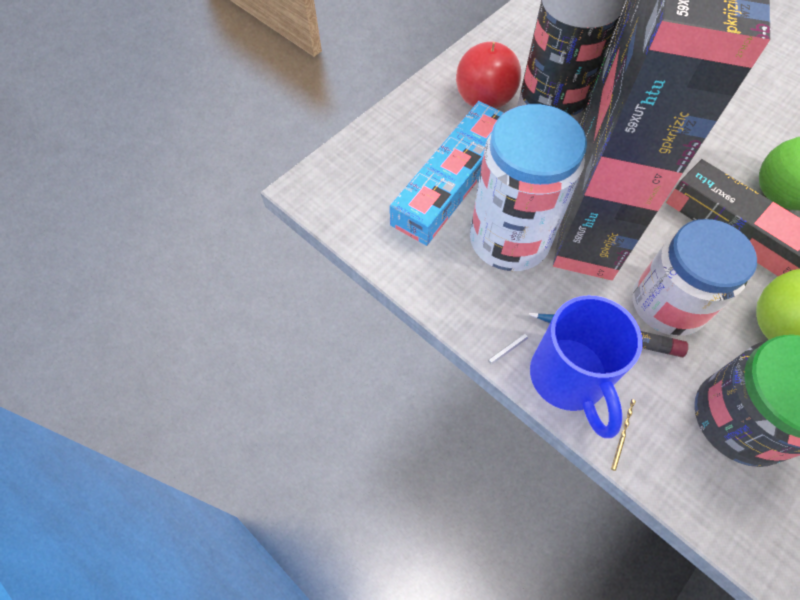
Is the jar at <526, 185> nearer the camera than the spot at <667, 219> is? Yes
Give the 3D distance separating the jar at <526, 185> and the spot at <670, 210>. Tell me briefly. About 24.0 cm, straight-line.
How far from the camera would you say the spot at <670, 210> is? Tell me briefly. Maybe 60.3 cm.
How much farther than the spot at <731, 406> is the spot at <583, 359> from the camera? Tell me briefly. Close to 8.1 cm.
